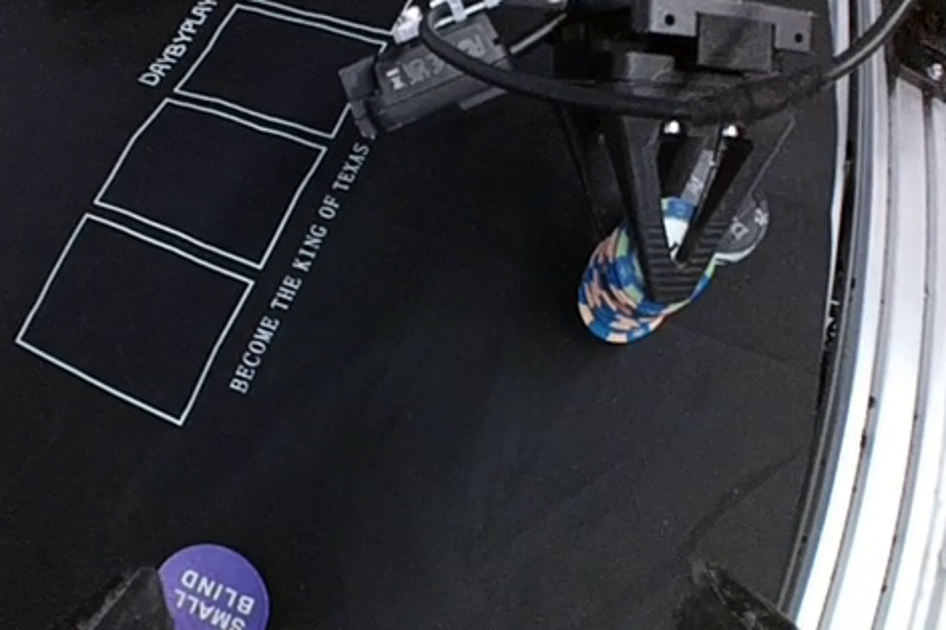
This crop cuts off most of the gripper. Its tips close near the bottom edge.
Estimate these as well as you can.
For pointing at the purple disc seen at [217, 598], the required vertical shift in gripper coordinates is down.
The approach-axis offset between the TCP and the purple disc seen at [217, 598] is 9.0 cm.
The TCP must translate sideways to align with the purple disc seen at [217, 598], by 7.6 cm to the left.
